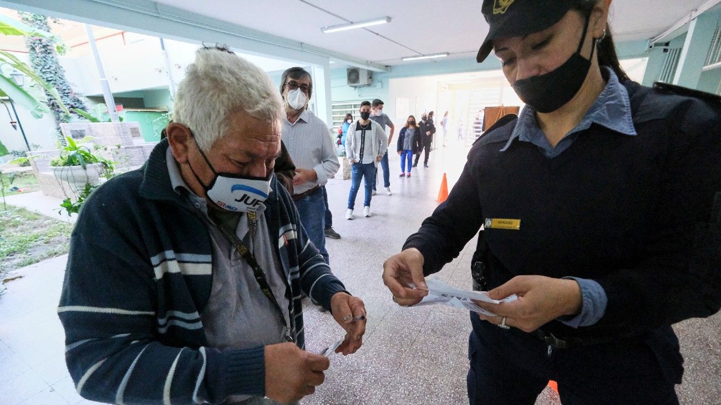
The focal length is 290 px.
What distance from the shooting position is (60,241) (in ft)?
11.9

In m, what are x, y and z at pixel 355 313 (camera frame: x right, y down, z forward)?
(-0.02, 0.36, 0.93)

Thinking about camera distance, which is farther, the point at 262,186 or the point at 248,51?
the point at 248,51

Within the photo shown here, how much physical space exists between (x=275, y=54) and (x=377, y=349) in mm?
5934

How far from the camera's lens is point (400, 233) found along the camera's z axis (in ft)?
12.2

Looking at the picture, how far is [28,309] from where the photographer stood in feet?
7.78

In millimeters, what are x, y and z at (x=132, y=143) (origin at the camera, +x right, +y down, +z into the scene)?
(-5539, -1433, 6977)

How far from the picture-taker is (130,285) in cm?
62

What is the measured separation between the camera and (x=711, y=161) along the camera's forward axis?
0.57 metres

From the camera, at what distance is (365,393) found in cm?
155

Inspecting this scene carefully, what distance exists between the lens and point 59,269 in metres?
3.01

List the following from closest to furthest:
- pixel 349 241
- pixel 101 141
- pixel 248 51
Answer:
pixel 349 241, pixel 248 51, pixel 101 141

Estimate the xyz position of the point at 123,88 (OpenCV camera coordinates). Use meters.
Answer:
(-10.01, -4.81, 12.14)

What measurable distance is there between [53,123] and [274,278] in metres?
10.6

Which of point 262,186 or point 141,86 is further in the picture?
point 141,86

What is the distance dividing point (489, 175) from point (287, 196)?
688 mm

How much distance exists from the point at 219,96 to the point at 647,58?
9.58m

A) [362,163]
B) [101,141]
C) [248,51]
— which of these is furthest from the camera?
[101,141]

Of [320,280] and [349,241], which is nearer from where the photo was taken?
[320,280]

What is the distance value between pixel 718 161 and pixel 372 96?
10399 millimetres

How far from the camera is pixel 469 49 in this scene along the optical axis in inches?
280

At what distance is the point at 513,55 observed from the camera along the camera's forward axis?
2.56 feet

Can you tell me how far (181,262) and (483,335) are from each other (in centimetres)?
92
